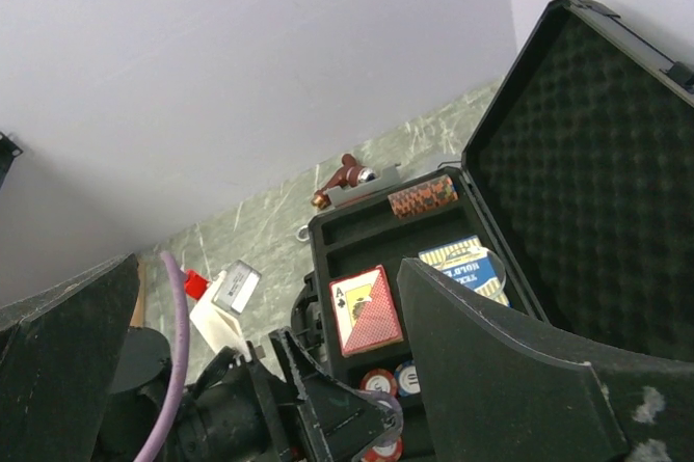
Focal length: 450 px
Query: Do we move right or left to line up with the raised lid at pixel 604,171?
Result: Right, that's it.
Query: Along the tool's pointing axis, how far past the tip is the raised lid at pixel 604,171 (cm)?
Result: Roughly 19.1 centimeters ahead of the tips.
